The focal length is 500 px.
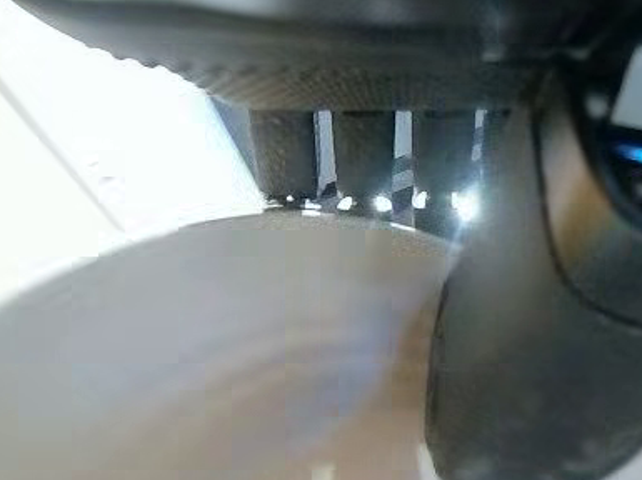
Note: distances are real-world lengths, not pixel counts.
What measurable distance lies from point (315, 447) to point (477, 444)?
39 mm

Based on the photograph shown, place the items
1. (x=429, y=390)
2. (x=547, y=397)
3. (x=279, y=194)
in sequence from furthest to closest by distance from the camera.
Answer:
(x=279, y=194)
(x=429, y=390)
(x=547, y=397)

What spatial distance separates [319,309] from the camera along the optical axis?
91 mm

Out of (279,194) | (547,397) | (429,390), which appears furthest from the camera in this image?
(279,194)

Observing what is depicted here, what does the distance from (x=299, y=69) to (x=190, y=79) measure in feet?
0.051

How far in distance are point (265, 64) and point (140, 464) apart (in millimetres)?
73

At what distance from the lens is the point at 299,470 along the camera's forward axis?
0.099 metres

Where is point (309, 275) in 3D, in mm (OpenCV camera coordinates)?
(-2, 6, 89)

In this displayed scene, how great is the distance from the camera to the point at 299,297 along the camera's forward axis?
0.091 metres

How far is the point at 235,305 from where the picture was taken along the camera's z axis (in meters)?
0.092

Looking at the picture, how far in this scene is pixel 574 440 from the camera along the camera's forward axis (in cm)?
6.1

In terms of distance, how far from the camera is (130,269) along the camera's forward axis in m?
0.091

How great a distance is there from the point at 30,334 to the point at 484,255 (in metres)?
0.074

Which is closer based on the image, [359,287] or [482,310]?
[482,310]

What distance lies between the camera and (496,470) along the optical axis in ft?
0.231

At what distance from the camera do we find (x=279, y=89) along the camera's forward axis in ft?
0.229

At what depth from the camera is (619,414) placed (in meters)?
0.057

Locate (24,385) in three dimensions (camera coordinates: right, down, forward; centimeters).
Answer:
(-4.6, 2.4, 9.1)

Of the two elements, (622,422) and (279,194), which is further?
(279,194)

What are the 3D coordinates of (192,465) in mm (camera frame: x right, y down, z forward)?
(-23, 41, 98)
